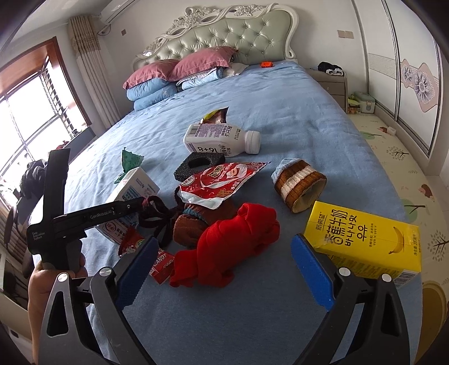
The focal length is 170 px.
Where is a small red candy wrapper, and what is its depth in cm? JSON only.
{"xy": [160, 267], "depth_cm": 14.9}
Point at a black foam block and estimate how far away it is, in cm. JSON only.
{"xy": [199, 164], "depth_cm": 29.5}
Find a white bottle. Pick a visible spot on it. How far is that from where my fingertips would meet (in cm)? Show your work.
Where the fingertips would meet: at (224, 236), depth: about 12.9 cm
White bottle: at (219, 139), depth: about 27.5 cm
Forward = object depth - fingertip depth = 27.5 - 12.9 = 14.6 cm
Right of the fingertips: about -0.8 cm
Down from the fingertips: about -11.8 cm
Total distance = sqrt(forward^2 + right^2 + down^2) = sqrt(14.6^2 + (-0.8)^2 + (-11.8)^2) = 18.8 cm
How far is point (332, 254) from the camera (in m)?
0.10
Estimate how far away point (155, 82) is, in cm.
133.7
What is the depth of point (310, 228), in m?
0.12
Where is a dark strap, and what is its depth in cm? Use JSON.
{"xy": [160, 218], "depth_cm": 20.4}
